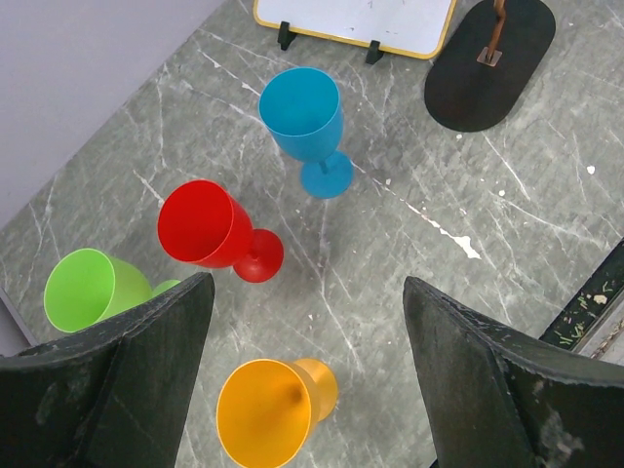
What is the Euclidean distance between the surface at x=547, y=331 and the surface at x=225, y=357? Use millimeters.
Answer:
Approx. 392 mm.
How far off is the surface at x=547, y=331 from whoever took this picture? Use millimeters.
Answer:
Approx. 437 mm.
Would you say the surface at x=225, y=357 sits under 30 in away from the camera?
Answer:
Yes.
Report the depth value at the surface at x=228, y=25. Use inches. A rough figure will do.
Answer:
Approx. 26 in.
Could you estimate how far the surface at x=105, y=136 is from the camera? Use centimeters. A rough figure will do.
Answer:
Approx. 64 cm.
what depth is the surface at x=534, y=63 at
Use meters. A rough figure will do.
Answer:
Approx. 0.50 m.
